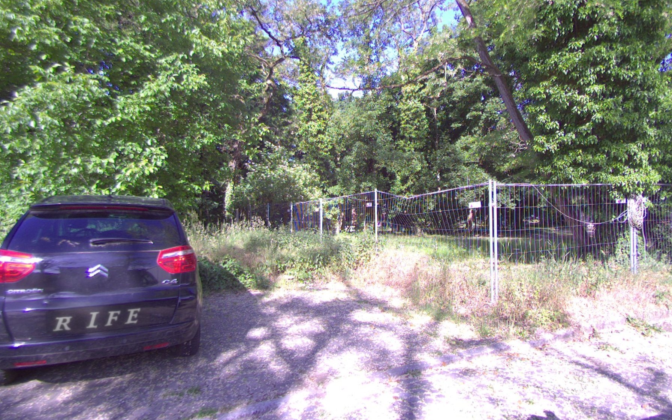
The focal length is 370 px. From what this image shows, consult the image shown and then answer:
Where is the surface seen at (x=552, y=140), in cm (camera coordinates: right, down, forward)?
(431, -134, 739)

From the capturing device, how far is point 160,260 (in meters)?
3.45

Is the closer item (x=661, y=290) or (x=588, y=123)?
(x=661, y=290)

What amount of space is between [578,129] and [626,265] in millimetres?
2619

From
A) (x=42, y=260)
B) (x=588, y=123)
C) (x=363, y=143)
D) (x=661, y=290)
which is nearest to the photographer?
(x=42, y=260)

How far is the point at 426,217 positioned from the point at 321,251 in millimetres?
24661

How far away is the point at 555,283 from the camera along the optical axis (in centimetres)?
562

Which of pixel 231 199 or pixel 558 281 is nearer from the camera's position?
pixel 558 281

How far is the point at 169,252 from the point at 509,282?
458 cm

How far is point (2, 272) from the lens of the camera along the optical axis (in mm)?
2752

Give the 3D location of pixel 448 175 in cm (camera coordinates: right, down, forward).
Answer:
(740, -218, 2439)

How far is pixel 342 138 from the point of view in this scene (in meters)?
26.1

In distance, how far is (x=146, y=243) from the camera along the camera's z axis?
3341 mm

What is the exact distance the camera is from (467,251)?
39.1 ft

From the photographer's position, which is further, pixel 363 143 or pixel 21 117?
pixel 363 143

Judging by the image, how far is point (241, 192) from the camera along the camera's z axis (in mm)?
23402

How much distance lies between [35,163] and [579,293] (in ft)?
39.9

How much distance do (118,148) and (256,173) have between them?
1257cm

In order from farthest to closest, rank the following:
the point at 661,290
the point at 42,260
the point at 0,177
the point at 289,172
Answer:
the point at 289,172 > the point at 0,177 > the point at 661,290 > the point at 42,260

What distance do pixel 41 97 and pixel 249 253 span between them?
5.81m

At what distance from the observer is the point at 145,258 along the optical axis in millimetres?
3286

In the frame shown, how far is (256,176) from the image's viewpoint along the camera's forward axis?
72.6 ft

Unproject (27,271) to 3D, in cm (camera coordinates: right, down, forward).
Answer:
(-247, 47, 293)
